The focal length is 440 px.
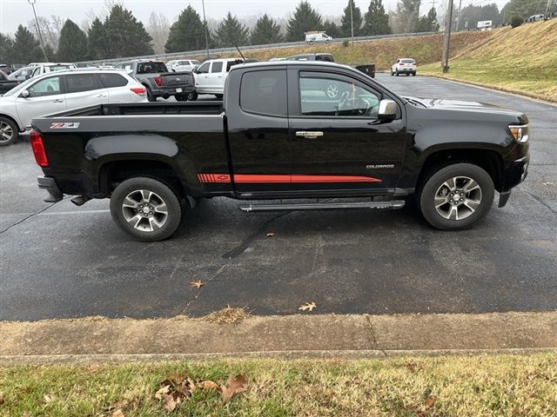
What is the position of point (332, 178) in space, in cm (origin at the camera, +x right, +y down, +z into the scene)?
(61, -34, 494)

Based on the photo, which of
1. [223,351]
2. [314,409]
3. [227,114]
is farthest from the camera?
[227,114]

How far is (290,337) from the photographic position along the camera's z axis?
3.33 meters

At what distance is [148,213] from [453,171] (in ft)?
11.6

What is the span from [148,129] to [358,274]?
8.79 feet

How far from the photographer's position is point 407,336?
130 inches

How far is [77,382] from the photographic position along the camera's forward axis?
9.22ft

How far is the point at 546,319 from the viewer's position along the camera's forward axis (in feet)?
11.3

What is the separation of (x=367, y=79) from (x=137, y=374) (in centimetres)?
371

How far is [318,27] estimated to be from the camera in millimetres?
75188

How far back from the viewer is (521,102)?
16.3 m

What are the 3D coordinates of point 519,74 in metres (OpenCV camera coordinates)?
(13.79, -7.71, 25.09)

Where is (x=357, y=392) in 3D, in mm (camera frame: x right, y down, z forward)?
(471, 1101, 2619)

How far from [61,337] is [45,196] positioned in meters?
4.71

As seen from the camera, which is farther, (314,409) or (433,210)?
(433,210)

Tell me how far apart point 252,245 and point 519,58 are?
1434 inches

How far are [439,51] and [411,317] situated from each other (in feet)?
211

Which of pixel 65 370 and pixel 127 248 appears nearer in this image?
pixel 65 370

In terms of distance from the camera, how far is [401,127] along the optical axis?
4.75 metres

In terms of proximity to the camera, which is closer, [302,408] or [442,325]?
[302,408]

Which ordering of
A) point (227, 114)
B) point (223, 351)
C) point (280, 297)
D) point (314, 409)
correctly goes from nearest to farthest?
point (314, 409) → point (223, 351) → point (280, 297) → point (227, 114)

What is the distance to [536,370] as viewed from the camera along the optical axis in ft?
8.95

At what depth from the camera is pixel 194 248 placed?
505 centimetres
